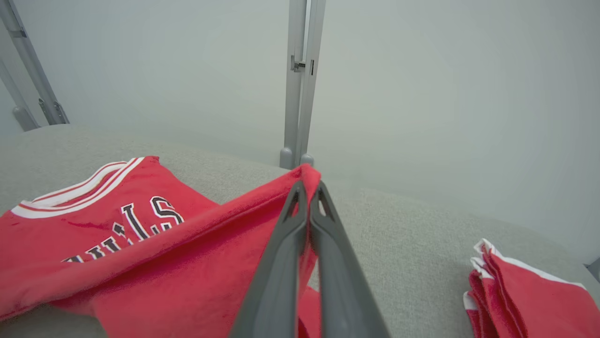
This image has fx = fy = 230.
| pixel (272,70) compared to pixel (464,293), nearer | pixel (464,293) |
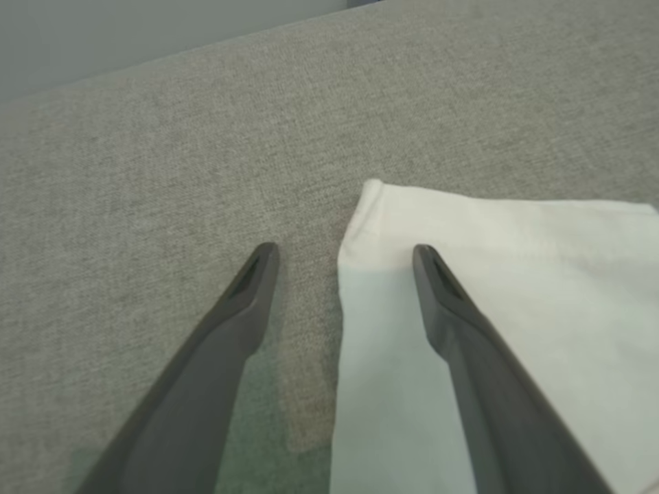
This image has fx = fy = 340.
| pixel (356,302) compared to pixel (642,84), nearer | pixel (356,302) |
